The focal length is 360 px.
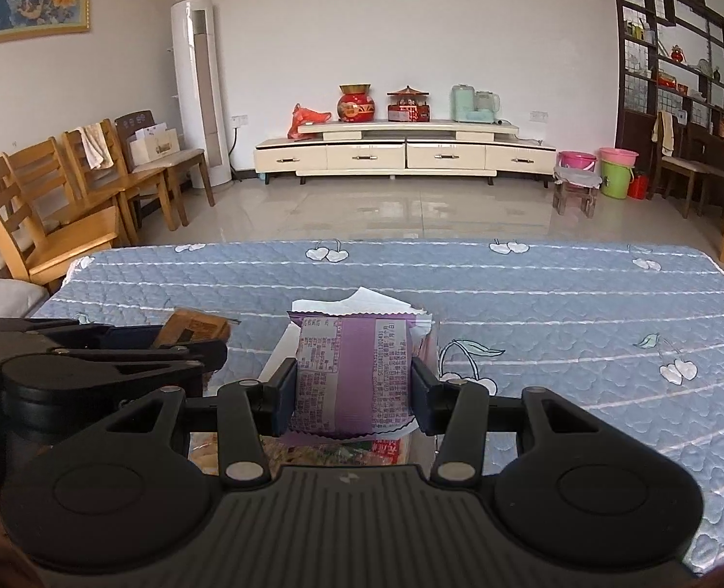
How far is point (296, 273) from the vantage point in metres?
0.463

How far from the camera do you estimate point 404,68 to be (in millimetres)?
2101

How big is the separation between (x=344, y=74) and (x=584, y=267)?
2.320 m

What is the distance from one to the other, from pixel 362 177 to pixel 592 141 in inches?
71.55

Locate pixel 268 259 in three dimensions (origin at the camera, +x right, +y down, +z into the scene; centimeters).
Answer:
(-13.2, -4.8, 49.9)

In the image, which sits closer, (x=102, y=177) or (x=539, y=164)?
(x=102, y=177)

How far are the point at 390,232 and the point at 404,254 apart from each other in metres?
1.305

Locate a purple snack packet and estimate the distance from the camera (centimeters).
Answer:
[354,375], 12.1 centimeters

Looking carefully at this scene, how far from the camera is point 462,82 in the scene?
6.895 feet

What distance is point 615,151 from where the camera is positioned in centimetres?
199.0

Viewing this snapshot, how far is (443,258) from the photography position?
1.544 feet

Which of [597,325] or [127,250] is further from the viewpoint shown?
[127,250]

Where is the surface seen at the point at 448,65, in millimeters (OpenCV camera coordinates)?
(590, -1540, 2050)

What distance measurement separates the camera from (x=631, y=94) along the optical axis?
1.884 m

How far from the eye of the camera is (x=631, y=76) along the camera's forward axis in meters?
1.803

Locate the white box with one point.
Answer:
(359, 304)

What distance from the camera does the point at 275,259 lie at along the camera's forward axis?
0.497 m

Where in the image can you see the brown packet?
(193, 329)

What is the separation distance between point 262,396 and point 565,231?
6.316ft

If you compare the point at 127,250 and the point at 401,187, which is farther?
the point at 401,187
